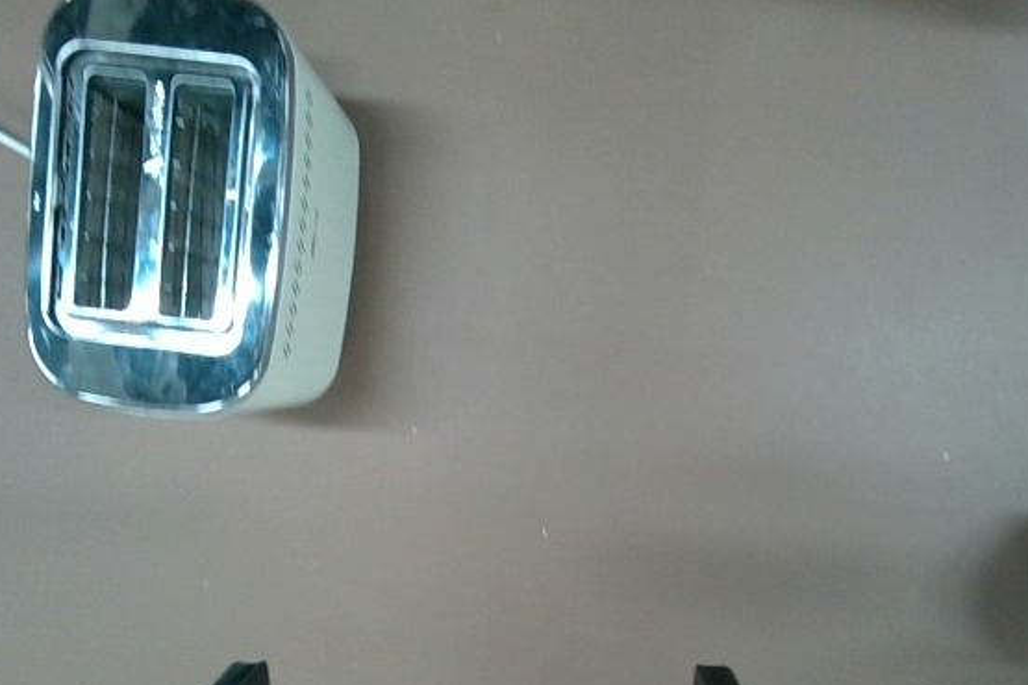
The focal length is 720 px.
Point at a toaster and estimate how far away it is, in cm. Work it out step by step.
Pixel: (197, 156)
Endpoints: (31, 193), (356, 210)
Size in the image = sqrt((356 - 31)**2 + (210 - 193)**2) = 325 px
True size ~ 20.8 cm
Depth = focal length * true size / size in the image = 720 * 20.8 / 325 = 46.1 cm
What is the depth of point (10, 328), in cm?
60.7
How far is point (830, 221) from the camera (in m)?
0.583
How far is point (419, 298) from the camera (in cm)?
59.6
